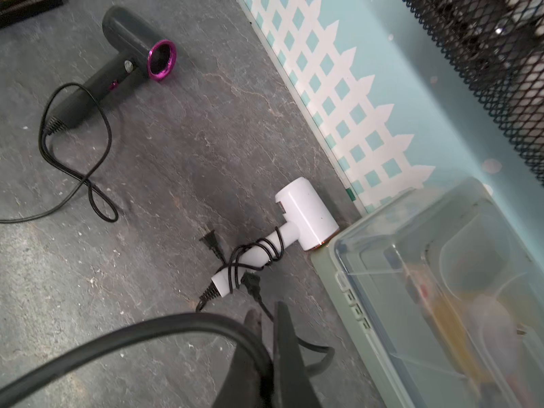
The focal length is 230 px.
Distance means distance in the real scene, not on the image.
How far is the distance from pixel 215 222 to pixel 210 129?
0.182m

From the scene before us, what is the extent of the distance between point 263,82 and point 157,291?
0.460m

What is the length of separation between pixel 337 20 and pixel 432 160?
29.2 centimetres

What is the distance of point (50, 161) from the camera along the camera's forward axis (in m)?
0.345

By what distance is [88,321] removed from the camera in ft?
1.057

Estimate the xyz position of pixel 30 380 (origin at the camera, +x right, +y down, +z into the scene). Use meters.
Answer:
(-0.067, 0.046, 0.061)

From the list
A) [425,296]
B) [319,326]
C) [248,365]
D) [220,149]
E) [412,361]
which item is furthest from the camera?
[220,149]

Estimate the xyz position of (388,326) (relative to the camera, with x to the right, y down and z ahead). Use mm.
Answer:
(151, 148, 310)

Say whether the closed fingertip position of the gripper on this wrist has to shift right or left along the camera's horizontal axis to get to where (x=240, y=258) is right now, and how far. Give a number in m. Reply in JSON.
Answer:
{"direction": "left", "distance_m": 0.048}

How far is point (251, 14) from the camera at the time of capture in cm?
59.8

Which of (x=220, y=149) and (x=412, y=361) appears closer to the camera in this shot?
(x=412, y=361)

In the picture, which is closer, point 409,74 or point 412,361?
point 412,361

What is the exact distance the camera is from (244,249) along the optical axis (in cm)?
38.9

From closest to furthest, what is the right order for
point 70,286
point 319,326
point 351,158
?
point 70,286 → point 319,326 → point 351,158

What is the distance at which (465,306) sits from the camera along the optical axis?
10.38 inches

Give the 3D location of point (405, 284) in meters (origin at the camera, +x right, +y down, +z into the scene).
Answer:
(0.149, 0.083, 0.267)

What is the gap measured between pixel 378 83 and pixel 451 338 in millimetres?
366

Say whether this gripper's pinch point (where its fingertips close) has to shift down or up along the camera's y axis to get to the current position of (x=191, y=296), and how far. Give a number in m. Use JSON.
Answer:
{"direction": "down", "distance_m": 0.093}

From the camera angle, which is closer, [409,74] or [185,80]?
[409,74]

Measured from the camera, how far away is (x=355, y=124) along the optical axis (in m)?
0.479

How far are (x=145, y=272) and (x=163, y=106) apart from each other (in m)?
0.294

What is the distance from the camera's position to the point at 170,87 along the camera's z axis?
0.454 m

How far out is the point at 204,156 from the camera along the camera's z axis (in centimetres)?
43.8

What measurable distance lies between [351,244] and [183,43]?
1.711 ft

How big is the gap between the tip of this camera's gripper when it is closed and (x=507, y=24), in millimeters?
229

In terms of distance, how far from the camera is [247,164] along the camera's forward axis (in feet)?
1.514

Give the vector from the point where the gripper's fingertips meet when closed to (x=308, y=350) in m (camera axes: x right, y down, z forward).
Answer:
(0.066, 0.188, 0.308)
